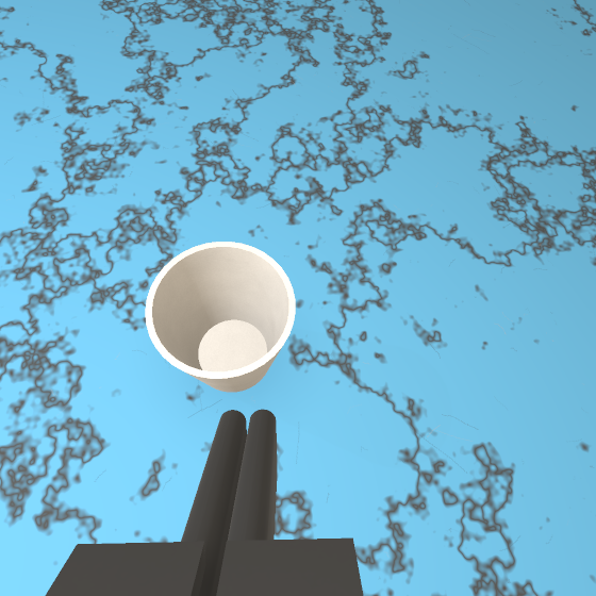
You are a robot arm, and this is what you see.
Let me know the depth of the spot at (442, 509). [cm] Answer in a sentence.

Measured from the camera, the spot at (442, 509) is 24.3 centimeters away.

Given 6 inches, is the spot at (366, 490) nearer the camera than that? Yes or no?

no

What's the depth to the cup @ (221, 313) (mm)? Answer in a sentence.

The camera is separated from the cup @ (221, 313) by 266 millimeters.

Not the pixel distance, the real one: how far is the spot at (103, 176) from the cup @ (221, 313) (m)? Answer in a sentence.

distance from the spot at (103, 176) to the cup @ (221, 313) is roughly 0.146 meters

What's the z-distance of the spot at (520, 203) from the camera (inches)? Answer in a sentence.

The z-distance from the camera to the spot at (520, 203) is 13.1 inches.

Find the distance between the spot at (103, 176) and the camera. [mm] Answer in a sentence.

The spot at (103, 176) lies at roughly 319 millimeters from the camera.

